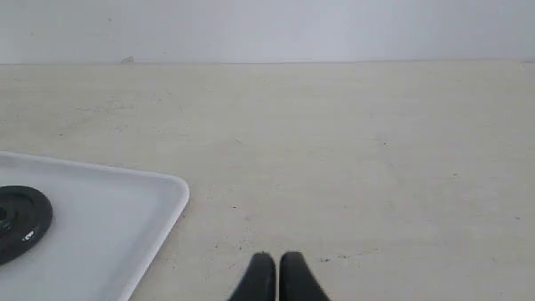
> Relative to the plate at 19,222, is steering to the right a move away from or toward it?
away from
> Splitting the image down the middle and listing items per half, on which half's list, left or right, does the plate at 19,222 appear?
left
> The tray at 107,265 should sit in the middle of the final image. Trimming is not allowed, only adding canvas: which side, left or right?
left
